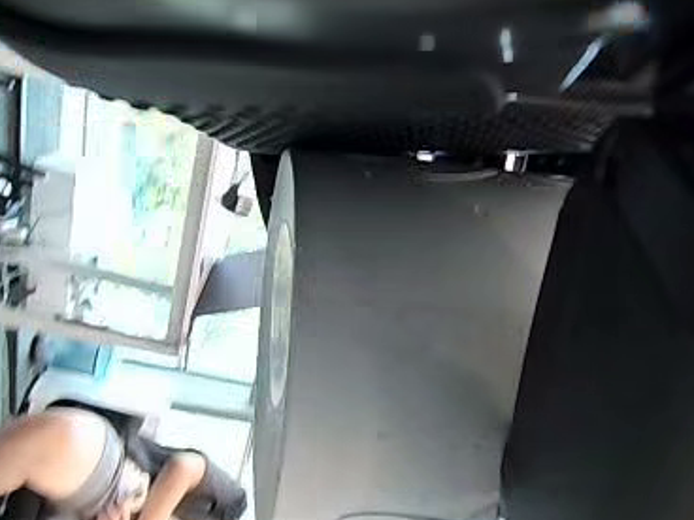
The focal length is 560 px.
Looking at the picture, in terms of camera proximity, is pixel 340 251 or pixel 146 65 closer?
pixel 146 65

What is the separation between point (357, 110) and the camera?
66 millimetres

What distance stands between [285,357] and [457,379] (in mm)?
26

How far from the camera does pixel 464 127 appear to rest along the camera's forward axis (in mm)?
82

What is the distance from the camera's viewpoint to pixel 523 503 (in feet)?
0.216

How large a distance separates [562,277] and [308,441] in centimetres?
4.2

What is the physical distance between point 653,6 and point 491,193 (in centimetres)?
4.8

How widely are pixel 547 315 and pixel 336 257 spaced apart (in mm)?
32

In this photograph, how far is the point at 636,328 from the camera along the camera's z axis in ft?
0.162

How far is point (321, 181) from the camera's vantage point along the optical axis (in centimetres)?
9.3

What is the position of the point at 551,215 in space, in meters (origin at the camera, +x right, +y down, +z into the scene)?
(0.033, -0.007, 0.090)

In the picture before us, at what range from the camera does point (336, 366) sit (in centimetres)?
7.8

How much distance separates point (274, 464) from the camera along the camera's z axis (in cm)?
8.6

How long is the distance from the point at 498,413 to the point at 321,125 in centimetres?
4.6

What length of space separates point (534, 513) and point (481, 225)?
0.043 m

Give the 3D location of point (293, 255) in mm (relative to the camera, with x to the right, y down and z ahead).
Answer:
(-8, -1, 86)

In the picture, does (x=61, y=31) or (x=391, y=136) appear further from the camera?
(x=391, y=136)

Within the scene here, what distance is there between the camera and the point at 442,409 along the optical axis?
76 millimetres

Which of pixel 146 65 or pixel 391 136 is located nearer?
pixel 146 65

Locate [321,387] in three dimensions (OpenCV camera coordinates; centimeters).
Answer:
(-0.3, 1.8, 7.8)

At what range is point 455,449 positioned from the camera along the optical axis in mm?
76
